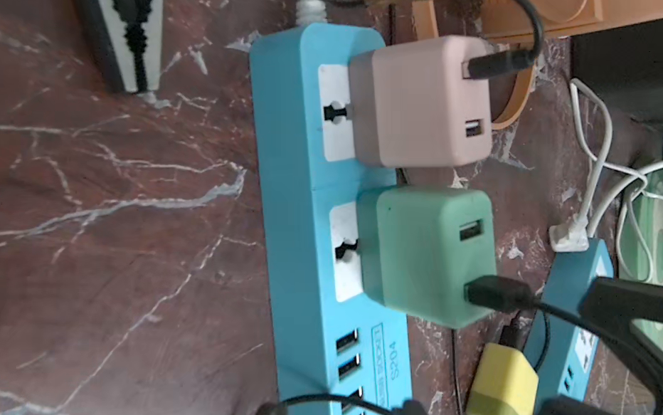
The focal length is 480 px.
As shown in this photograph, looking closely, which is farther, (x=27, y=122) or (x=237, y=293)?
(x=237, y=293)

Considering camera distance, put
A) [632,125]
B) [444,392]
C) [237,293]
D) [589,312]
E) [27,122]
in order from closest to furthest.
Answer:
1. [27,122]
2. [589,312]
3. [237,293]
4. [444,392]
5. [632,125]

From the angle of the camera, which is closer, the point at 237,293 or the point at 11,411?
the point at 11,411

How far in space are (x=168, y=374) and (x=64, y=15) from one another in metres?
0.114

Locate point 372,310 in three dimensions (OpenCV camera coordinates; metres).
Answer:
(0.017, 0.037, 0.199)

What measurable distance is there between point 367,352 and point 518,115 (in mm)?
234

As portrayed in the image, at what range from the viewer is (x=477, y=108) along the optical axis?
0.530 ft

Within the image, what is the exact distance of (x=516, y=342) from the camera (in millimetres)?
324

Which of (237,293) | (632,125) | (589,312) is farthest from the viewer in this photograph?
(632,125)

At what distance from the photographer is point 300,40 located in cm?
16.5

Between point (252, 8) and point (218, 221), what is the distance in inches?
3.14

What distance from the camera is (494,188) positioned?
0.331 meters

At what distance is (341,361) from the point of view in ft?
0.617

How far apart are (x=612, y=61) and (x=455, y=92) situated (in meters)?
0.327

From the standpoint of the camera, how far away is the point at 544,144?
0.387 m

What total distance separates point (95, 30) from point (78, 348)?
0.292 feet

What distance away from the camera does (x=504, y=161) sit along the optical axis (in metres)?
0.340

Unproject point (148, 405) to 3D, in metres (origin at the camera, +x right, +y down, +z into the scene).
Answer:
(-0.060, 0.060, 0.167)

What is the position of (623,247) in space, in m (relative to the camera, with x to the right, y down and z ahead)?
(0.320, 0.038, 0.527)

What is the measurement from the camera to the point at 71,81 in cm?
14.1

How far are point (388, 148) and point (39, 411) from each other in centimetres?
13.1

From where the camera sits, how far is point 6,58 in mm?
129

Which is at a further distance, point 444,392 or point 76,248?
point 444,392
